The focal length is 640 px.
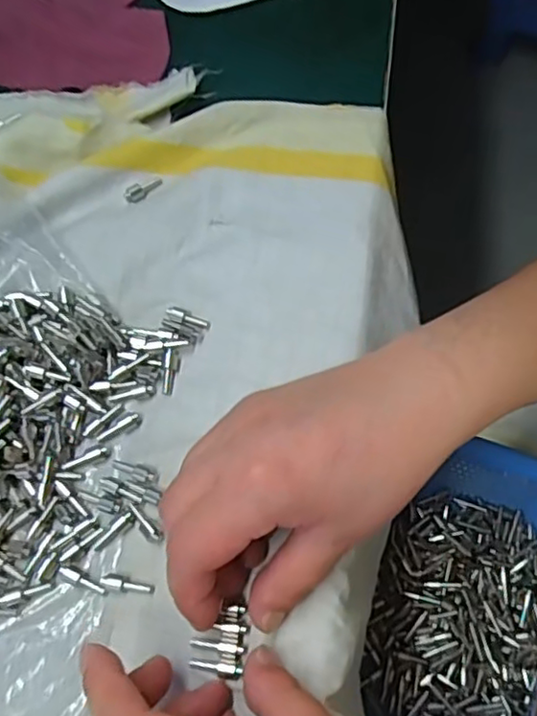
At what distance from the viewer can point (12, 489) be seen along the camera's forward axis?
1.007ft

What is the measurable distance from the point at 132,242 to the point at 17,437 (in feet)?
0.39

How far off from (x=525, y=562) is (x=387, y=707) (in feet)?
0.41

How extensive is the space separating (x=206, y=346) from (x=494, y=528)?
9.27 inches

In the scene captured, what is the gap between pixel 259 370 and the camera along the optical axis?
31.9cm

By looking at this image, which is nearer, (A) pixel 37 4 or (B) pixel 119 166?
(B) pixel 119 166

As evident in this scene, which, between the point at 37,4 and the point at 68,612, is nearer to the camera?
the point at 68,612

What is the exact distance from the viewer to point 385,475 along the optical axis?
23.0cm

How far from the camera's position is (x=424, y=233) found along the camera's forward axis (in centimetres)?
187.9

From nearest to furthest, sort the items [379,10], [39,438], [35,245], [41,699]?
[41,699] → [39,438] → [35,245] → [379,10]

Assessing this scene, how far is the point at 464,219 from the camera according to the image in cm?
183.5

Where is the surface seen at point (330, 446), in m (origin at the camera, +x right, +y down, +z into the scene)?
(0.022, 0.032, 0.228)

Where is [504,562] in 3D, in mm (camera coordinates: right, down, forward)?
(154, 133, 402)

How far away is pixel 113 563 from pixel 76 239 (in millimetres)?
174

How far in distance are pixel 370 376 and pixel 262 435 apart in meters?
0.05

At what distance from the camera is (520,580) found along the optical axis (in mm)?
397

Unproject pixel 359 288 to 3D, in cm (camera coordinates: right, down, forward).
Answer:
(4.7, -3.6, 32.9)

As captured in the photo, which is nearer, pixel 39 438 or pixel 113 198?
pixel 39 438

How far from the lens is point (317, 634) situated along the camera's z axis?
263 millimetres

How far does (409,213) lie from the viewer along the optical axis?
1817mm

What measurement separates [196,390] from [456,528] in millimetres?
211

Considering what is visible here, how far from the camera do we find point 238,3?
1.402 ft

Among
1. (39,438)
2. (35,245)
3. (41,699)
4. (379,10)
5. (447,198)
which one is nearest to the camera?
(41,699)
